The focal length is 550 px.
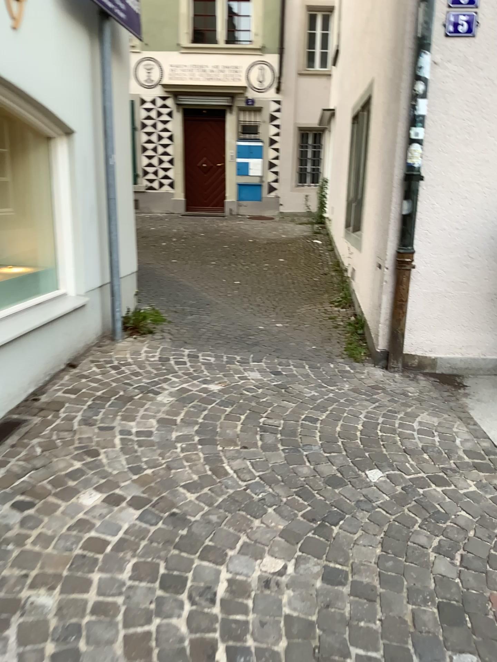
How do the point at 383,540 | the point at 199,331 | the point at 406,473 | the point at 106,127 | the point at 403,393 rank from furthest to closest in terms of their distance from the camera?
the point at 199,331, the point at 106,127, the point at 403,393, the point at 406,473, the point at 383,540

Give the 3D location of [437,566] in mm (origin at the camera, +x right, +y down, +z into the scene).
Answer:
(728, 921, 2137)

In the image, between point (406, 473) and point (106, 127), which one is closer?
point (406, 473)

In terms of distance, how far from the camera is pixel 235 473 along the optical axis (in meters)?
2.65

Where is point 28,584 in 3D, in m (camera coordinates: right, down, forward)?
(-0.76, 0.88, 1.89)

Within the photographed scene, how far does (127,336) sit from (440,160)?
2.72 m

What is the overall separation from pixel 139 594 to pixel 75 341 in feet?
7.72

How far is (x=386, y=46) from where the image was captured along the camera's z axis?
441cm

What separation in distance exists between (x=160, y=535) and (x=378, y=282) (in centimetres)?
297

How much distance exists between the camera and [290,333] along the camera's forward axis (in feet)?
16.2

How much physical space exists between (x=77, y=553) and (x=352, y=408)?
1953mm

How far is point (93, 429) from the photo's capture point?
2920 mm

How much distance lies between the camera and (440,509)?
247 cm

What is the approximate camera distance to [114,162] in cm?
453

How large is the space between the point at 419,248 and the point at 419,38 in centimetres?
145

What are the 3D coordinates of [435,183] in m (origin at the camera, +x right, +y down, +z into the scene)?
(1.35, -1.06, 4.02)

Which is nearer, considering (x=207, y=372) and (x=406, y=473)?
(x=406, y=473)

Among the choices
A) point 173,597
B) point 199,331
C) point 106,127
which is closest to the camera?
point 173,597

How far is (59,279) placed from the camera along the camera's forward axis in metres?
3.90

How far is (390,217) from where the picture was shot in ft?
13.6

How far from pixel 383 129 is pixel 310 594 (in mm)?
3669

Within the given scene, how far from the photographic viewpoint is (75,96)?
3.73 metres
